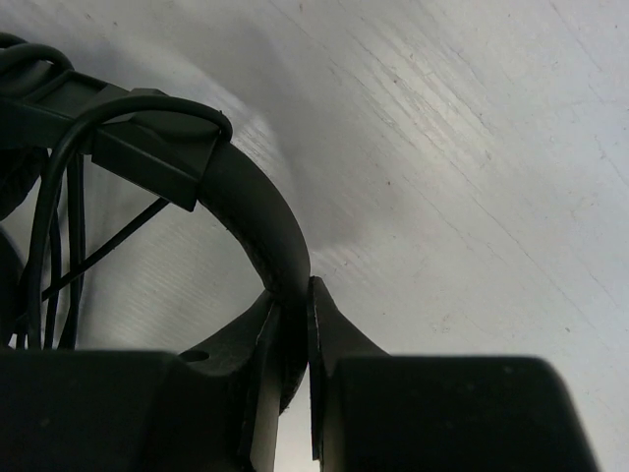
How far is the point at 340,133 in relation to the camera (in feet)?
0.465

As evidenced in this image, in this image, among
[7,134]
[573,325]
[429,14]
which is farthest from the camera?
[573,325]

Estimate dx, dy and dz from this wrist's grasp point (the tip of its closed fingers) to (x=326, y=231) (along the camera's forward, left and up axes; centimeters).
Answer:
(1.1, -1.1, 2.1)

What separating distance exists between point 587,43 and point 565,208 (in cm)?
6.0

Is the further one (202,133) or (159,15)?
(159,15)

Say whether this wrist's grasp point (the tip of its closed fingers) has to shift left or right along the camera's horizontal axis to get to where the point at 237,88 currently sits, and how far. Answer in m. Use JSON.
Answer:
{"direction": "left", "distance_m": 0.021}

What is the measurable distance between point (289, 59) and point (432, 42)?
0.048 m

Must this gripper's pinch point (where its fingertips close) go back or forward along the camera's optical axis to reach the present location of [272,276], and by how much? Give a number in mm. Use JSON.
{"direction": "back", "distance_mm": 44}

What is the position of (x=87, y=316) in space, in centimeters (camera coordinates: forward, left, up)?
(18.5, 11.0, -3.6)

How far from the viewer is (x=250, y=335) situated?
0.302ft

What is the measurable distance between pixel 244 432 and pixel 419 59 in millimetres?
124

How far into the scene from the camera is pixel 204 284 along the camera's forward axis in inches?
6.89

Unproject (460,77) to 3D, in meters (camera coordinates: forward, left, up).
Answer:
(0.132, -0.050, 0.057)

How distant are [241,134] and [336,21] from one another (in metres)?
0.050

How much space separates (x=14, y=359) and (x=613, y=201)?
18.9 cm

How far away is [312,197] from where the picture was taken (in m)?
0.154

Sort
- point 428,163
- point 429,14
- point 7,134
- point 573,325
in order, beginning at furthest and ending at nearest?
point 573,325
point 428,163
point 429,14
point 7,134

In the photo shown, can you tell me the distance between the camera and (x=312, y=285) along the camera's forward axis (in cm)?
14.0

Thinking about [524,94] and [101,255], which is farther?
[101,255]

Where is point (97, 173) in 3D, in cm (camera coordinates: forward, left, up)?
(15.1, 8.6, 2.7)

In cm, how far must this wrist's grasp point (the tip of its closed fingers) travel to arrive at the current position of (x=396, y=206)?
5.0

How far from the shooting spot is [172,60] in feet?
0.431

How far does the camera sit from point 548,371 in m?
0.034

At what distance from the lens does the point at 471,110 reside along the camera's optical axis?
13.7cm

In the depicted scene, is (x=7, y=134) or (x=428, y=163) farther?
(x=428, y=163)

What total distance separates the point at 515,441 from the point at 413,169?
127mm

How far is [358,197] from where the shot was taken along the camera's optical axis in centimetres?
15.3
